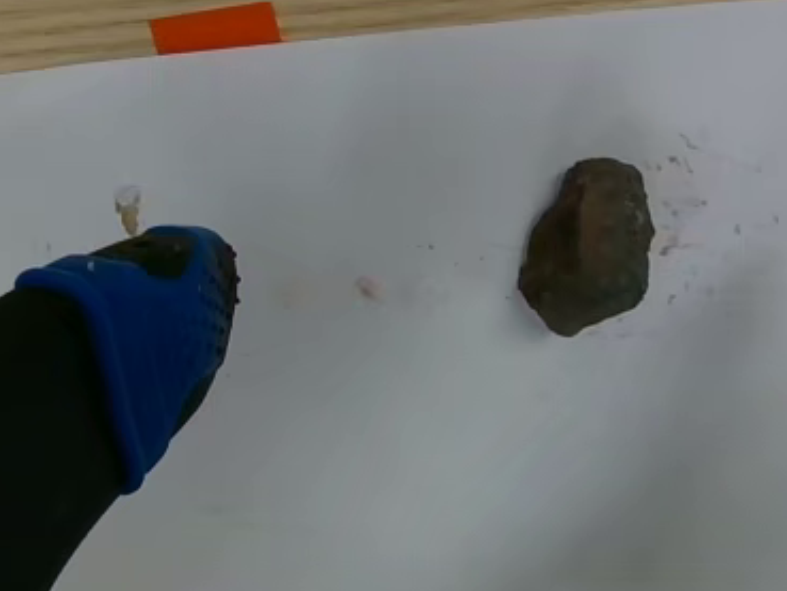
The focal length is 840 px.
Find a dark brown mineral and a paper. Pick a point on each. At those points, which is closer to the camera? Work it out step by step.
Dark brown mineral: pixel (585, 272), depth ≈ 13.3 cm
Paper: pixel (442, 528), depth ≈ 17.0 cm
Depths: 13.3 < 17.0
Closer: dark brown mineral
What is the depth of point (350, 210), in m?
0.146
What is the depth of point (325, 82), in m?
0.138
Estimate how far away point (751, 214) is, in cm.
15.1
